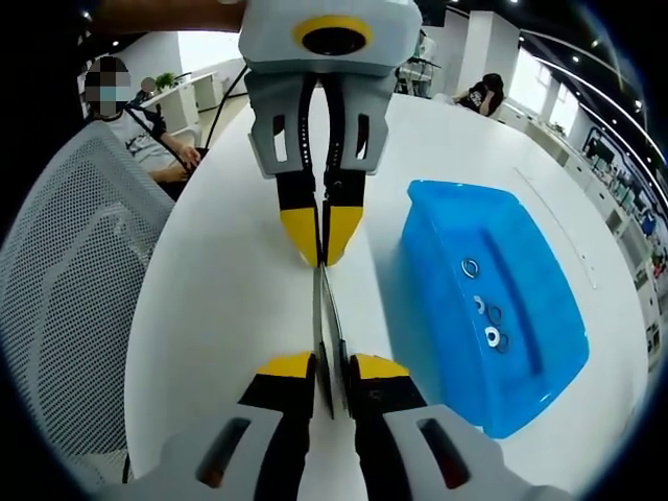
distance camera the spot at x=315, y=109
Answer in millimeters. 390 mm
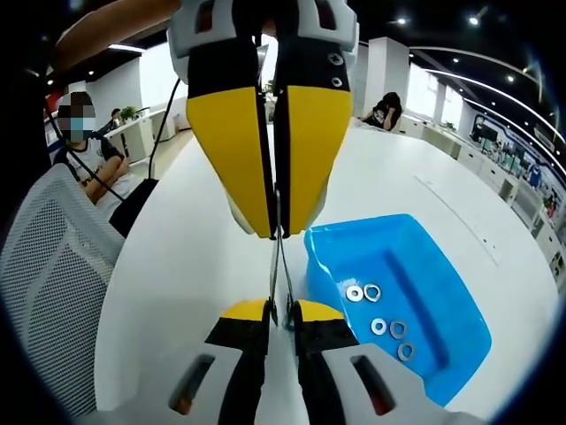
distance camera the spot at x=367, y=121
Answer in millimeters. 1915 mm
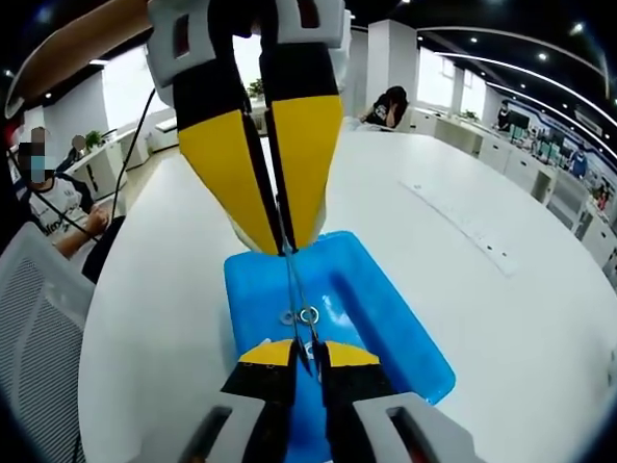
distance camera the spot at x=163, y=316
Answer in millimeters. 182 mm
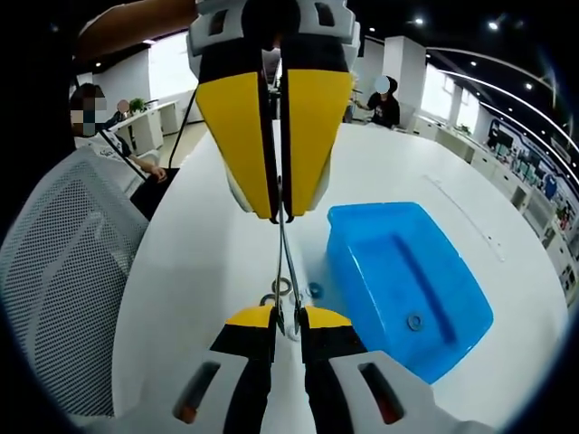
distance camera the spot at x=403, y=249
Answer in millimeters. 203 mm
